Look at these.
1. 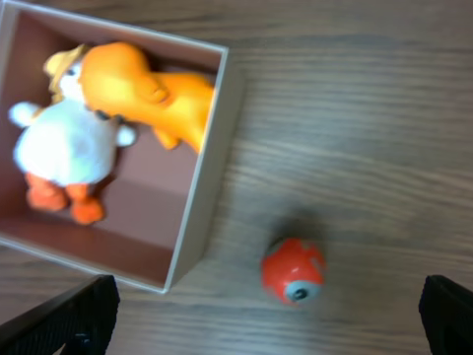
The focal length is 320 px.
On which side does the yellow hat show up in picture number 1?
left
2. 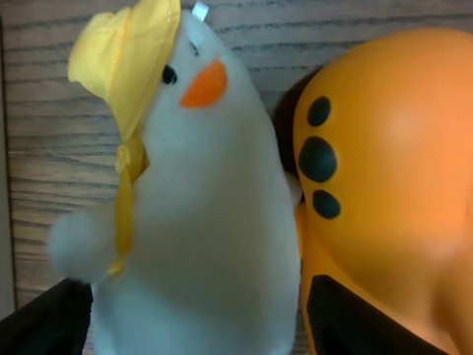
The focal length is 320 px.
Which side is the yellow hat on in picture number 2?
left
